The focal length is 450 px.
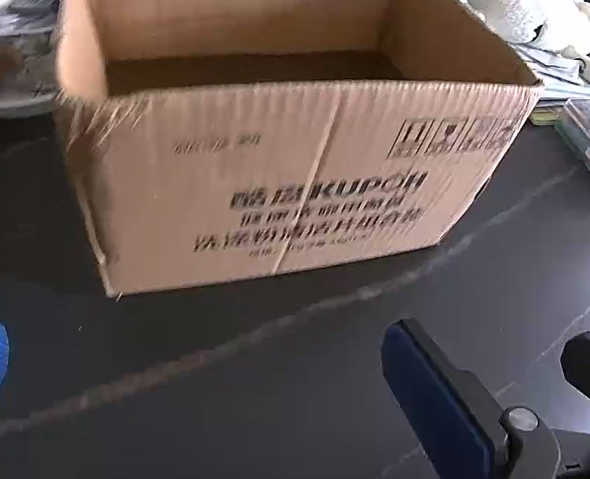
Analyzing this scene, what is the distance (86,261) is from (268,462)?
165 millimetres

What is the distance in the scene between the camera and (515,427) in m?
0.075

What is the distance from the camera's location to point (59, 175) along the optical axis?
292 millimetres

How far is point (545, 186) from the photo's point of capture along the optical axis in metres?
0.391

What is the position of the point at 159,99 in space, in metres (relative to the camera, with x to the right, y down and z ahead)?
(-0.044, -0.046, 0.137)

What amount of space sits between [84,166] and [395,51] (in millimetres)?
243

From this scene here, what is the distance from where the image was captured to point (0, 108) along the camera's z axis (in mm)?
295

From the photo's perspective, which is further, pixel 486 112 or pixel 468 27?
pixel 468 27

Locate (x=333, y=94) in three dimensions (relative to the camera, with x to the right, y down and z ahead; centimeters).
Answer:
(1.6, -5.3, 15.9)

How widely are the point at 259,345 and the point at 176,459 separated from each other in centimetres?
8.1

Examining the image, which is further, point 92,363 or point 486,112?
point 92,363

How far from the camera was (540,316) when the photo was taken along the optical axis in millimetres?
306

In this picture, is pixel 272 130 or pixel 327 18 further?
pixel 327 18

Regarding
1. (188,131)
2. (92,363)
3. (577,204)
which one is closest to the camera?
(188,131)

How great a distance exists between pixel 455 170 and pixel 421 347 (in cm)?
15.4

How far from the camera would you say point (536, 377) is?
27.7 centimetres

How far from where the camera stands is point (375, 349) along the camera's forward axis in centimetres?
26.9

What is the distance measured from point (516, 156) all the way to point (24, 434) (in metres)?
0.463

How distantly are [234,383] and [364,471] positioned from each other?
9.1 centimetres

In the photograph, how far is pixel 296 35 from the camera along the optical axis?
0.276m

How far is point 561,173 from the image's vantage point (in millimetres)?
409

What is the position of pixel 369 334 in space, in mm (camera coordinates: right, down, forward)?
(48, 59, 274)

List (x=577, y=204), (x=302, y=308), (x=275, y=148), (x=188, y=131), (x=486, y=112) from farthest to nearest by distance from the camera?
(x=577, y=204)
(x=302, y=308)
(x=486, y=112)
(x=275, y=148)
(x=188, y=131)
